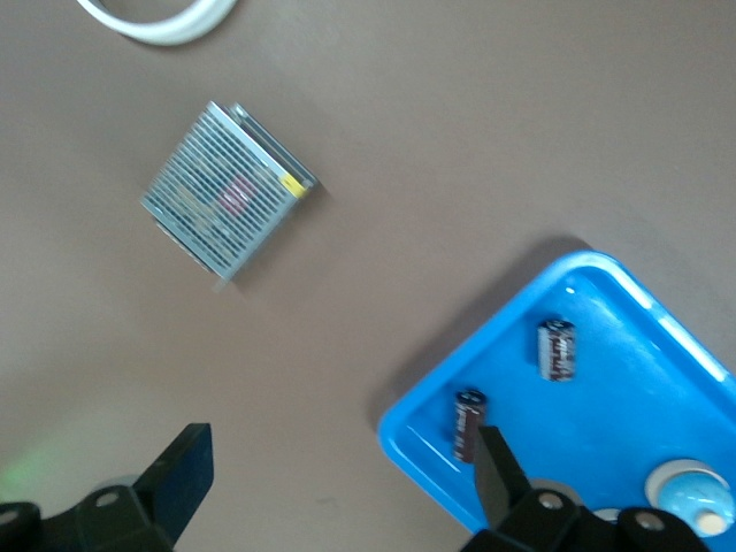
Operator: State whether the gripper appears to the left or right of the capacitors in the photo.
Robot: left
Operator: Which side of the frame should the finned metal box located at (225, 189) be slid toward to align with the gripper?
Robot: right
Operator: What vertical direction in the picture is the finned metal box located at (225, 189) from the capacitors, up or down?
Robot: up
